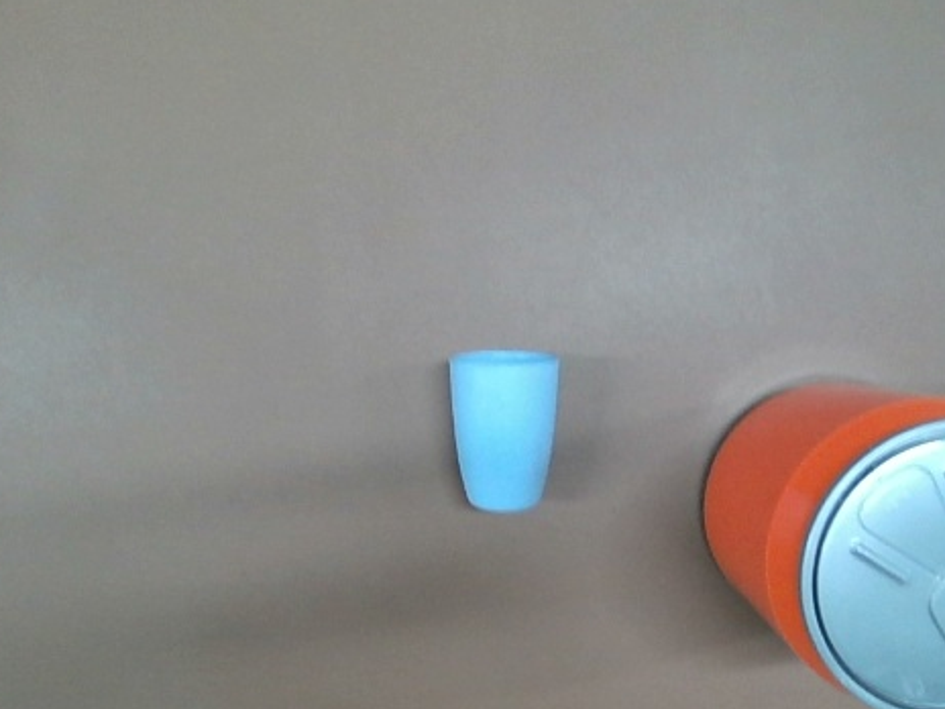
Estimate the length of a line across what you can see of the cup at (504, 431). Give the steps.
True size: about 6.9 cm
Opposite edges: (455, 431), (552, 431)
Size in the image = 552 - 455 = 97 px
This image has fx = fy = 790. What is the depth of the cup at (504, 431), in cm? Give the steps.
Depth = focal length * true size / size in the image = 790 * 6.9 / 97 = 56.2 cm
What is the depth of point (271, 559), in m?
0.616
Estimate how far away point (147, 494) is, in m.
0.610
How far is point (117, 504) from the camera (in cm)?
61.1
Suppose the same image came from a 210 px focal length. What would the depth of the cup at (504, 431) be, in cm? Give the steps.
Depth = focal length * true size / size in the image = 210 * 6.9 / 97 = 14.9 cm
